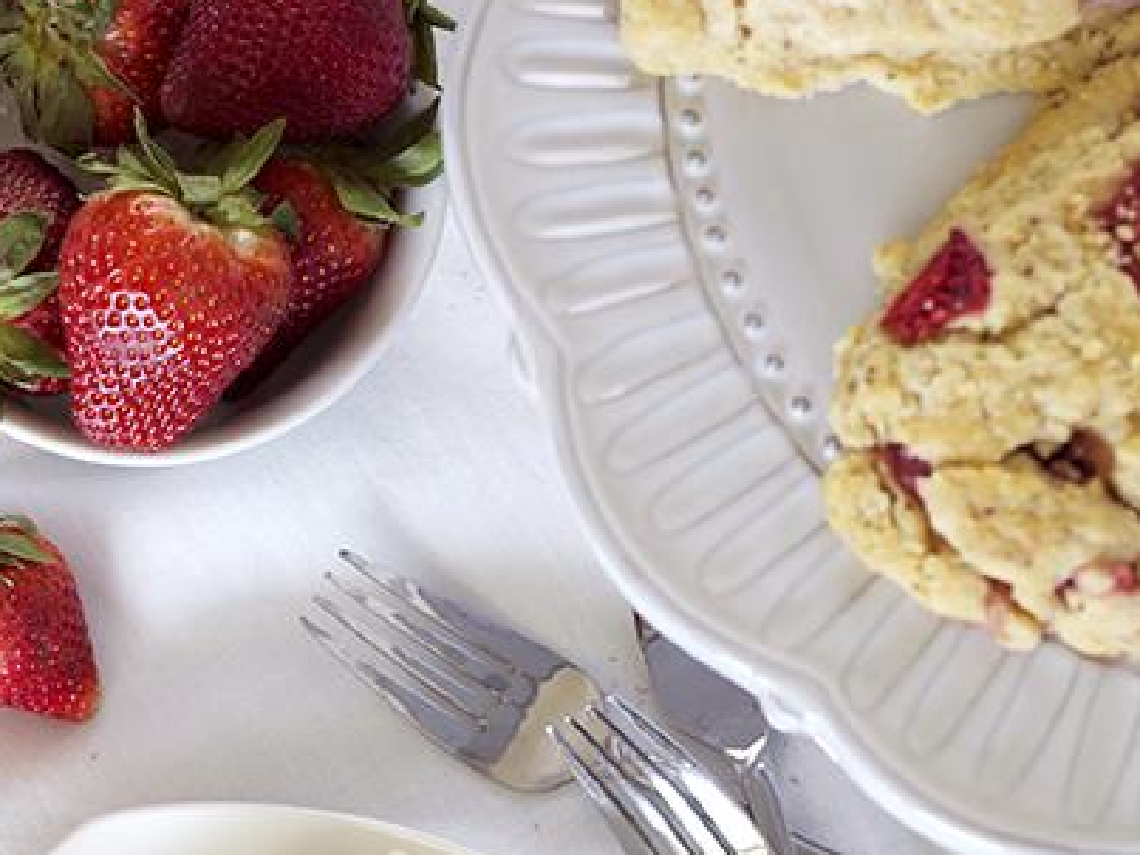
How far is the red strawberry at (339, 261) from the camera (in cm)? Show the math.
Edge pixels: (439, 97), (224, 399)
Physical size ≈ 6.4 cm
Size in pixels = √((439 - 224)² + (399 - 97)²) = 371 px
Focal length ≈ 5390 px
Distance from the camera = focal length · physical size / size in pixels = 5390 · 6.4 / 371 = 93.0 cm
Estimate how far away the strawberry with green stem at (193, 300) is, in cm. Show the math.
Edge pixels: (137, 109), (137, 449)
Physical size ≈ 5.8 cm
Size in pixels = 449 - 109 = 340 px
Distance from the camera = focal length · physical size / size in pixels = 5390 · 5.8 / 340 = 91.9 cm
